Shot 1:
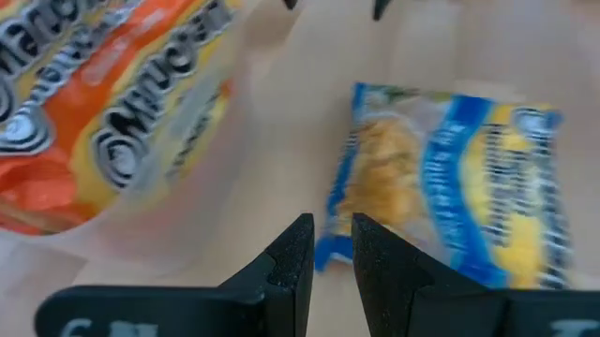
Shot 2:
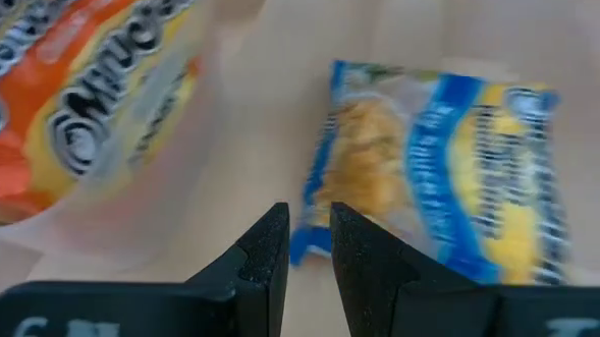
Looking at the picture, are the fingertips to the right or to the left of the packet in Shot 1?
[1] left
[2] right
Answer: 1
